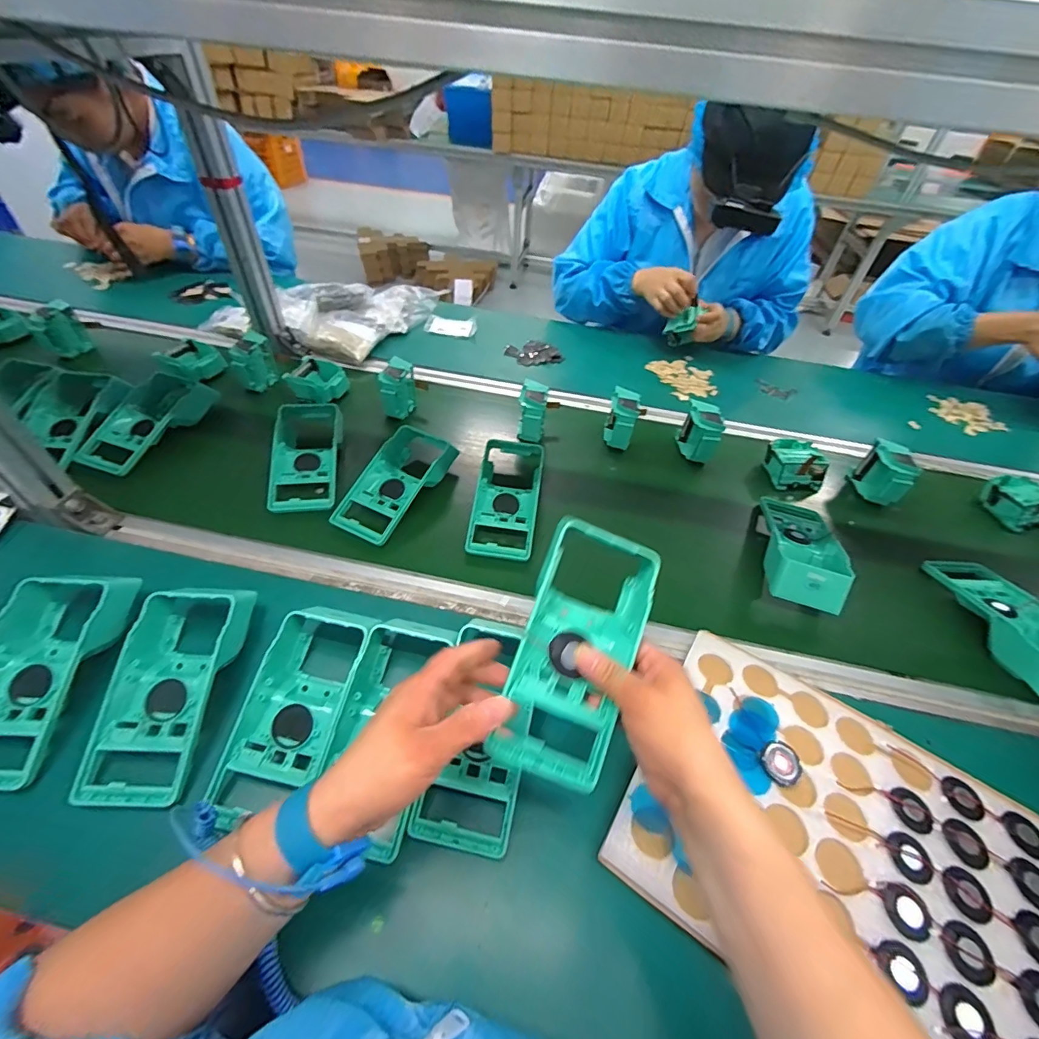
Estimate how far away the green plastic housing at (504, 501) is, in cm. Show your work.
Edges: (517, 440), (497, 559)
True span ≈ 16.0 cm
Apparent span = √((517 - 497)² + (559 - 440)²) = 121 px
Focal length ≈ 460 px
Depth = focal length · true span / apparent span = 460 · 16.0 / 121 = 60.8 cm
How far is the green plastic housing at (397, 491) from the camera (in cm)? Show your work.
Edges: (432, 435), (356, 536)
True span ≈ 16.8 cm
Apparent span = √((432 - 356)² + (536 - 435)²) = 126 px
Depth = focal length · true span / apparent span = 460 · 16.8 / 126 = 61.3 cm
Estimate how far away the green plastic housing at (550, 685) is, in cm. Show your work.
Edges: (613, 533), (536, 776)
True span ≈ 19.1 cm
Apparent span = √((613 - 536)² + (776 - 533)²) = 255 px
Depth = focal length · true span / apparent span = 460 · 19.1 / 255 = 34.5 cm
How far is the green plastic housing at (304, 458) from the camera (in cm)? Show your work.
Edges: (310, 403), (299, 512)
True span ≈ 15.1 cm
Apparent span = √((310 - 299)² + (512 - 403)²) = 110 px
Depth = focal length · true span / apparent span = 460 · 15.1 / 110 = 63.1 cm
